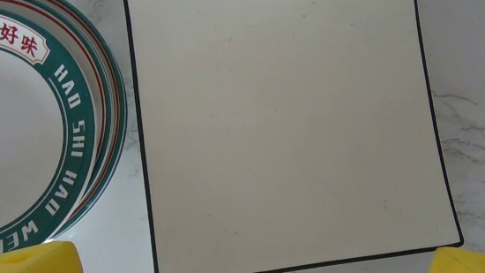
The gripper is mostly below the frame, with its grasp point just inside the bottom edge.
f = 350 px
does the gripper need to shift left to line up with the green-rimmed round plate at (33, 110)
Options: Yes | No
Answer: Yes
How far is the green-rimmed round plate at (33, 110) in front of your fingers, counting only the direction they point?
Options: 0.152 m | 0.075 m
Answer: 0.152 m
